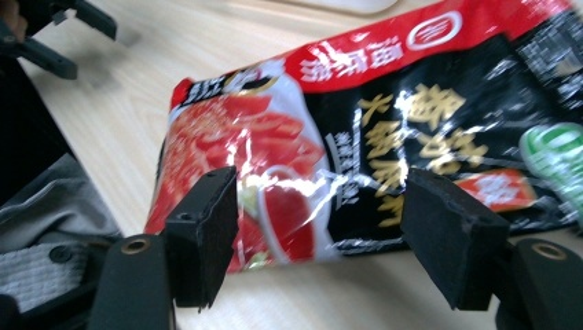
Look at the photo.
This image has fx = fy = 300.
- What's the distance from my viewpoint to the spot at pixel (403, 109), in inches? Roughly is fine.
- 6 in
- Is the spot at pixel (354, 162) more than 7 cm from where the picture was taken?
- Yes
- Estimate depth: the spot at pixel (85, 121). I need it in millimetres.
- 290 mm
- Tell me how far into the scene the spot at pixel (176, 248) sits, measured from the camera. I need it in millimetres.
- 69 mm
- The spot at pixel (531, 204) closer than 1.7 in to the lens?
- No
